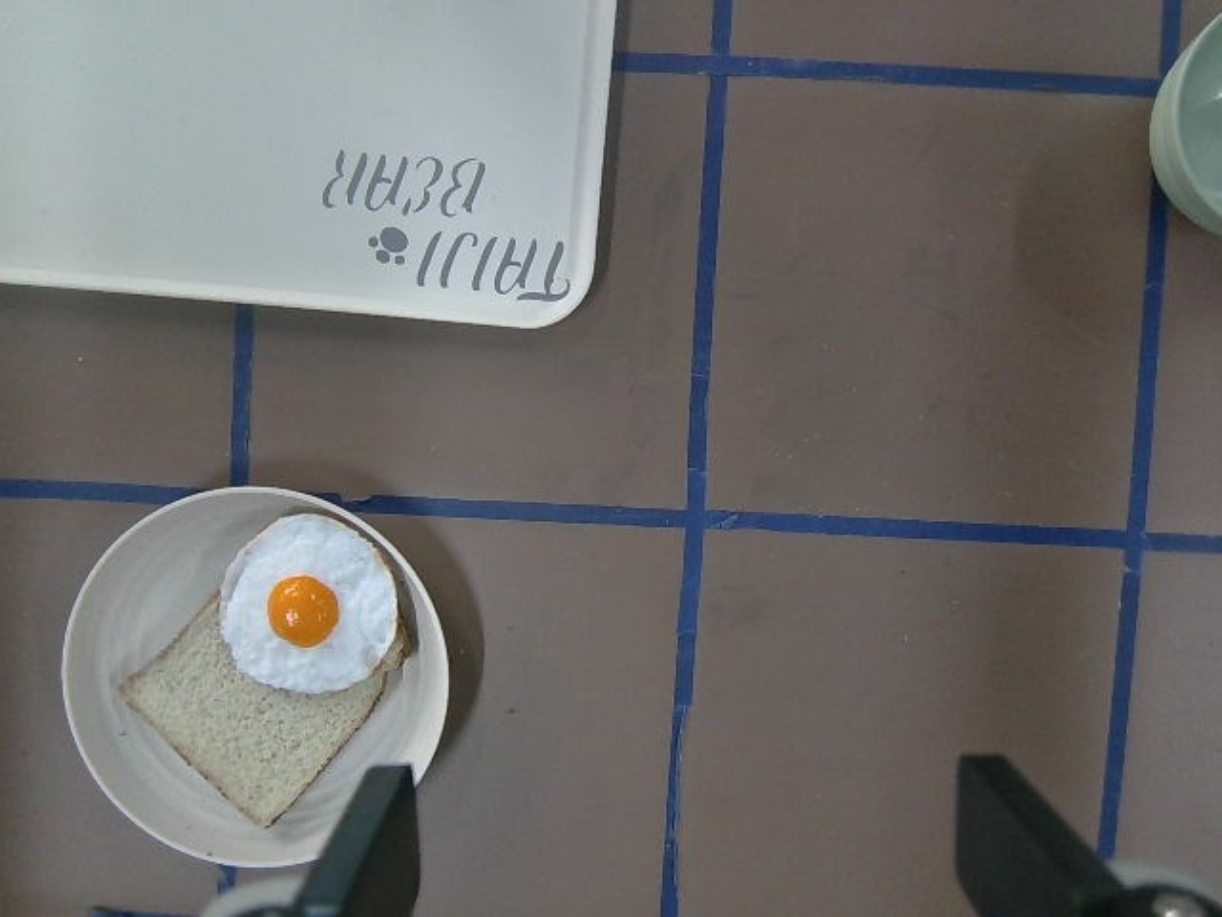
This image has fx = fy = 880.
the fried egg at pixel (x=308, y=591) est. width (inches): 4
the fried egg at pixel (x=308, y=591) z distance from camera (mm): 445
